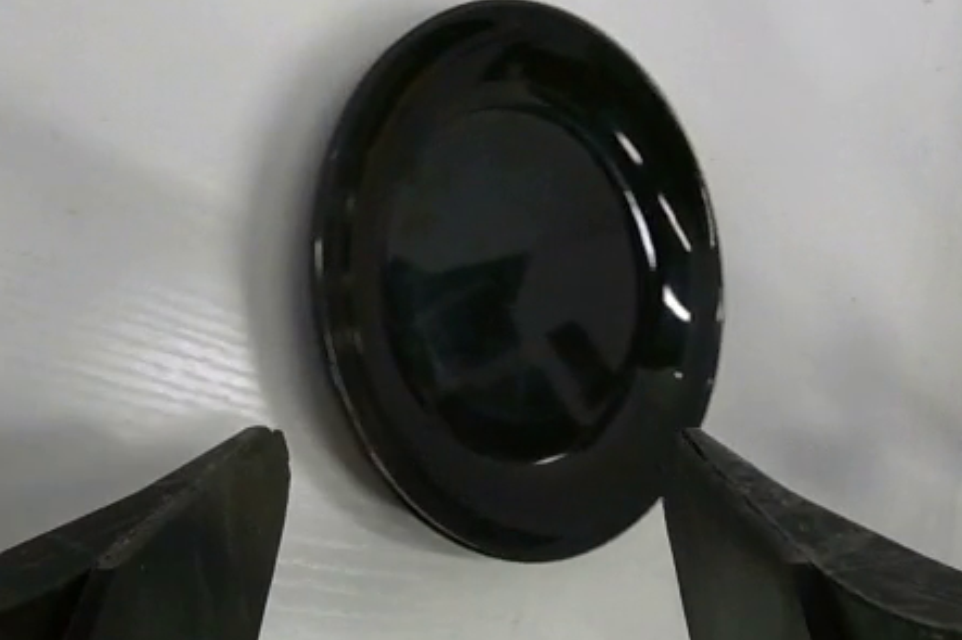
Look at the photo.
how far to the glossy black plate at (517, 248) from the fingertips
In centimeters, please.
approximately 9.6 cm
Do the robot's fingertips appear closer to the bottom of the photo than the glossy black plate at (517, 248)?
yes
